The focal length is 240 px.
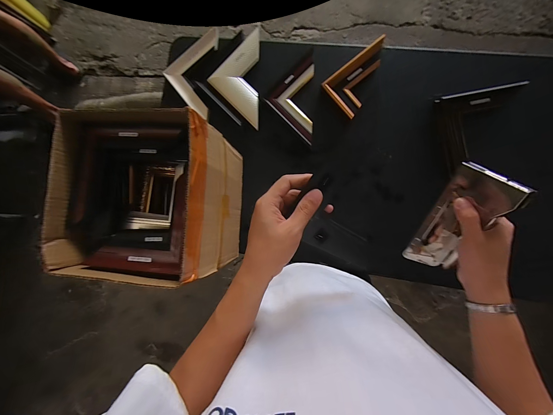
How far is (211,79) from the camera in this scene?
0.664 m

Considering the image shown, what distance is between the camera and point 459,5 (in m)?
1.306

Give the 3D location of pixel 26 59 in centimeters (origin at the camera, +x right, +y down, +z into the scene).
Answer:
(-152.8, -90.6, 146.2)

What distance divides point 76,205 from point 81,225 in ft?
0.121

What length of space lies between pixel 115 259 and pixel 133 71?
1592mm

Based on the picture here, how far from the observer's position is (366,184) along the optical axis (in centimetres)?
62.4

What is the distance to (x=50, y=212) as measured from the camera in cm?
40.1

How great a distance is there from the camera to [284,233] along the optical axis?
0.903ft

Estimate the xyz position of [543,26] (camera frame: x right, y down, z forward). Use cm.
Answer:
(137.2, -93.2, 123.2)

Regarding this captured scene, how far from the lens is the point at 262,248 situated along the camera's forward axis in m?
0.274

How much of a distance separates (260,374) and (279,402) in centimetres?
3.8

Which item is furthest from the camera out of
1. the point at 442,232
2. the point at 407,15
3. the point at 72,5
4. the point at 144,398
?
the point at 72,5

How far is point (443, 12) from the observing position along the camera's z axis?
1.315 meters

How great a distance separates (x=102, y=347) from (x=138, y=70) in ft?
5.639

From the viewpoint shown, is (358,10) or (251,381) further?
(358,10)

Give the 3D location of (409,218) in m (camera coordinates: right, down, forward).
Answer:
(0.333, 0.027, 0.599)

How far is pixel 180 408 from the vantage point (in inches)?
10.21

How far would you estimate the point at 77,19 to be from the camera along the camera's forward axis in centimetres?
157.8

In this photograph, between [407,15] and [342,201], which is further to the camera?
[407,15]

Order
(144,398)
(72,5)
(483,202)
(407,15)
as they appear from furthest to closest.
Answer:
1. (72,5)
2. (407,15)
3. (483,202)
4. (144,398)

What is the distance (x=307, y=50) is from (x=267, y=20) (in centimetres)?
109.8

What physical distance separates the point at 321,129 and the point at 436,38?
120.6 cm

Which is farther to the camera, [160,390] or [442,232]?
[442,232]
